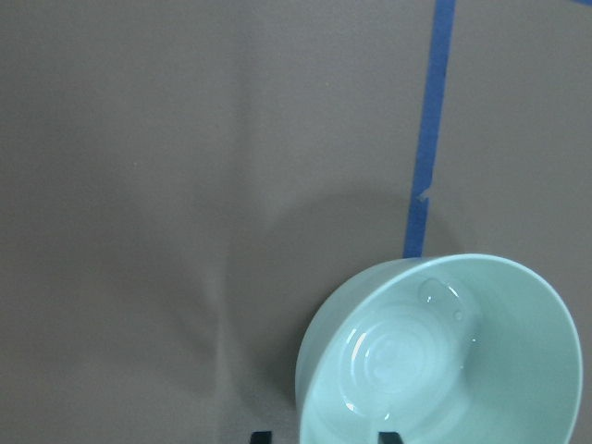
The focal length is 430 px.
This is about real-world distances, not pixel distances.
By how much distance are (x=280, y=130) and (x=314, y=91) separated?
22mm

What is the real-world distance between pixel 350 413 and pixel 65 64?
184 millimetres

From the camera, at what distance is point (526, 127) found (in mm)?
207

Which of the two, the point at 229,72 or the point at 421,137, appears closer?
the point at 229,72

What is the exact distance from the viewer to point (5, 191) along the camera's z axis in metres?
0.15

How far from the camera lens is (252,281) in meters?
0.18

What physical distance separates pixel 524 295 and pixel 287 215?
0.10 metres

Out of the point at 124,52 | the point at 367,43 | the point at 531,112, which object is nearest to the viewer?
the point at 124,52

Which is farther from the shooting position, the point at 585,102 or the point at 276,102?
the point at 585,102

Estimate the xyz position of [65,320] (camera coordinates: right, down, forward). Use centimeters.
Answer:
(-8.7, 3.7, 16.2)

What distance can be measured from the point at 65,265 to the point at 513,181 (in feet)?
0.66

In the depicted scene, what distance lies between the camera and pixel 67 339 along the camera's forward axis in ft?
0.54

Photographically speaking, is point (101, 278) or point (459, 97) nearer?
point (101, 278)

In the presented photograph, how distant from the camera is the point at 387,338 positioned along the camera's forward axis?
0.648 feet

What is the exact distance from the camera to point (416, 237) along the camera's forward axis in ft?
0.65

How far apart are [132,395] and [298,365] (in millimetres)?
68

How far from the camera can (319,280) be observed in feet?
0.62

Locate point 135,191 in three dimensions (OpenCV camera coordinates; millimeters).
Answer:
(-61, -12, 163)

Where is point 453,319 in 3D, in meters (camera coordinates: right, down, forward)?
(0.075, 0.045, 0.204)

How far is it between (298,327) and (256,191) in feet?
0.20

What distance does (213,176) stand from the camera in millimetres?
170

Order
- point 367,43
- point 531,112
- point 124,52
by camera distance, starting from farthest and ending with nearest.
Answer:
point 531,112
point 367,43
point 124,52

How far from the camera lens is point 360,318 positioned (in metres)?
0.19
